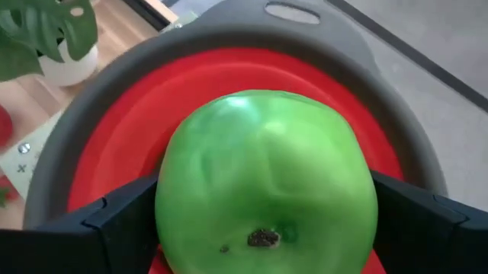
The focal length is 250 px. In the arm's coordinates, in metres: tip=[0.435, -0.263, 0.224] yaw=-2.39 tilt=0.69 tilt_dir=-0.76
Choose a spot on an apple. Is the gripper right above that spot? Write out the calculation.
Apple: at (262, 179)
Spot straight below the gripper: (266, 177)
Gap right in the picture ≈ -0.003 m
Gap up in the picture ≈ -0.007 m
Picture right, in the arm's axes = (cos(yaw), sin(yaw)) = (cos(-2.39), sin(-2.39)) = (-0.731, -0.683)
Picture up, in the arm's axes = (-sin(yaw), cos(yaw)) = (0.683, -0.731)
Move = gap right × picture right + gap up × picture up = -0.003 × (-0.731, -0.683) + (-0.007) × (0.683, -0.731) = (-0.003, 0.007) m
Target = tip + move = (0.435, -0.263) + (-0.003, 0.007) = (0.432, -0.256) m
Length of the move = √((-0.003)² + 0.007²) = 0.008 m
Lined up (within 0.02 m)? 0.008 < 0.02, so yes
